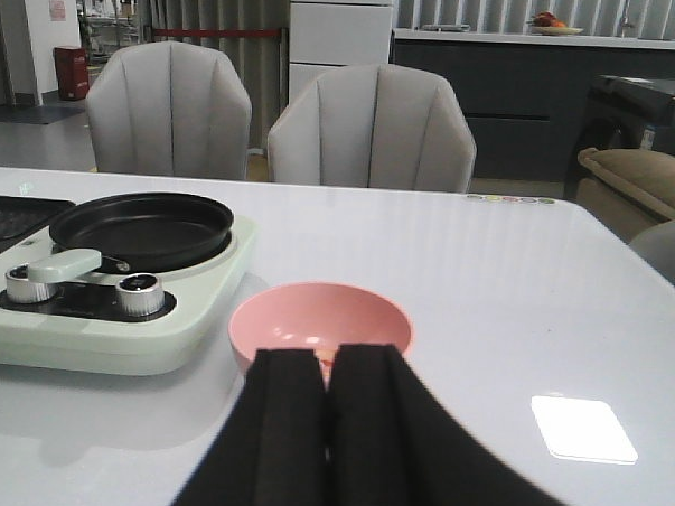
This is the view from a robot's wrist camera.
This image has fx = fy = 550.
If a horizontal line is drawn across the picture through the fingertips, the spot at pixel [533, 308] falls above it.
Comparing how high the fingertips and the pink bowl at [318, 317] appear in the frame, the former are lower.
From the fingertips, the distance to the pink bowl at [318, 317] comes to 0.33 meters.
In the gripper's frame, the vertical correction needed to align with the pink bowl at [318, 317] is 0.14 meters down.
